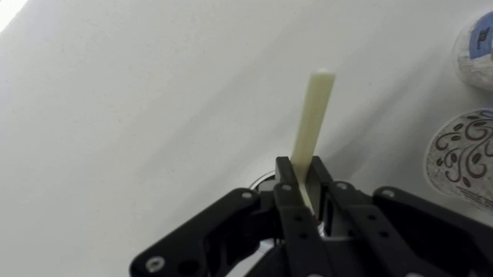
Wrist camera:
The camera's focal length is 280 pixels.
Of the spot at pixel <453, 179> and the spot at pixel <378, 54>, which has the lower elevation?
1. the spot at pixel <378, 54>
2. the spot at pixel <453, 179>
1. the spot at pixel <378, 54>
